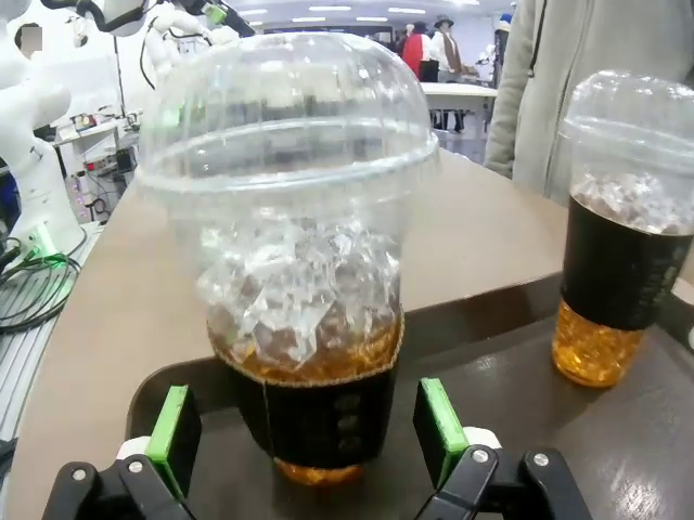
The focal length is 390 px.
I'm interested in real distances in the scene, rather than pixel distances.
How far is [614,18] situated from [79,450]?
2.298 feet

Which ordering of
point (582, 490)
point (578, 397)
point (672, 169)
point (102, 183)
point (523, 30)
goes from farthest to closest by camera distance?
point (102, 183), point (523, 30), point (578, 397), point (582, 490), point (672, 169)

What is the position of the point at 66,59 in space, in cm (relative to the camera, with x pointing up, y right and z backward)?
(127.5, -169.8, -167.4)

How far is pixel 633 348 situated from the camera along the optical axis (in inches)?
7.20

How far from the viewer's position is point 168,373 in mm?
201

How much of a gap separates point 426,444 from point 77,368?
254 millimetres

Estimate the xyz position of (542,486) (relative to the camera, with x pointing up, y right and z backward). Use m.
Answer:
(-0.056, 0.050, -0.082)

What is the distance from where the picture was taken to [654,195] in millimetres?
138

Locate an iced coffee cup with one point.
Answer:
(299, 272)

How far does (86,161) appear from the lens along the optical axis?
7.370 feet

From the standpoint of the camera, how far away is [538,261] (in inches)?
13.59

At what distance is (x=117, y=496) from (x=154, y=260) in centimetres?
34.1

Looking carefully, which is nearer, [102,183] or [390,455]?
[390,455]

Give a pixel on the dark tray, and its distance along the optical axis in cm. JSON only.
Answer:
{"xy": [606, 455], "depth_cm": 16.4}

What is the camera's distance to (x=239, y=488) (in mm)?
166

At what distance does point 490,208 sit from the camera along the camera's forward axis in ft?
1.50

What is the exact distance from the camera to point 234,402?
0.21 meters

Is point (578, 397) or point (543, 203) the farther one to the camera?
point (543, 203)

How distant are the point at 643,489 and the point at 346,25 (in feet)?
22.25
